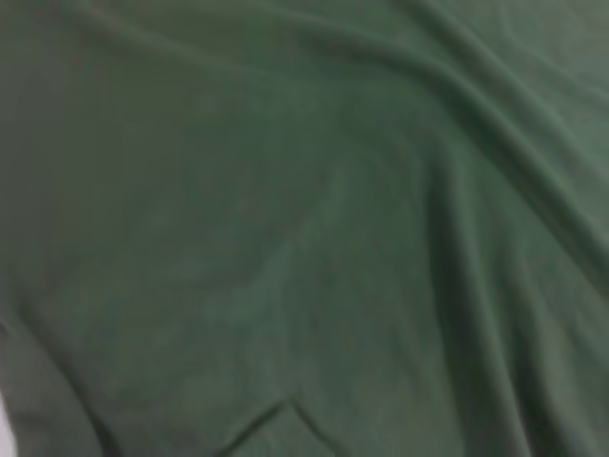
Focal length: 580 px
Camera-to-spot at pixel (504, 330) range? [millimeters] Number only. 319
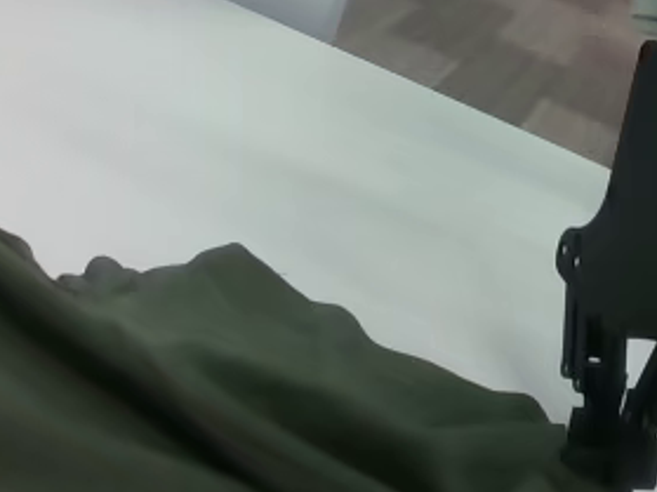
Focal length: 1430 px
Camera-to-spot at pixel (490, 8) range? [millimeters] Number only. 4252
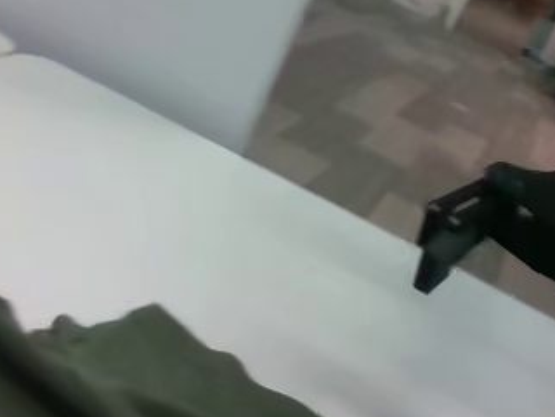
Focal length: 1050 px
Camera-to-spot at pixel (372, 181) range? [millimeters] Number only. 3645
